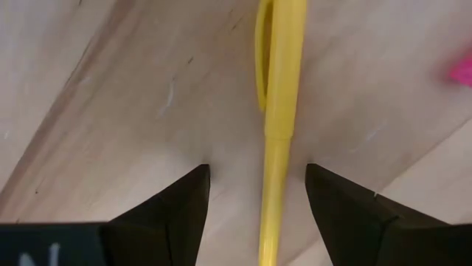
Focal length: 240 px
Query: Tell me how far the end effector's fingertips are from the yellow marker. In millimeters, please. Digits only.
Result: 67
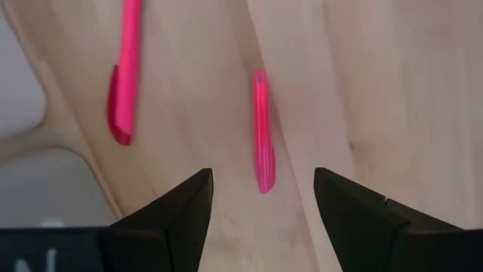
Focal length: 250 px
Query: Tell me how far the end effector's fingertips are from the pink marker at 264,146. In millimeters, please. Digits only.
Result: 65
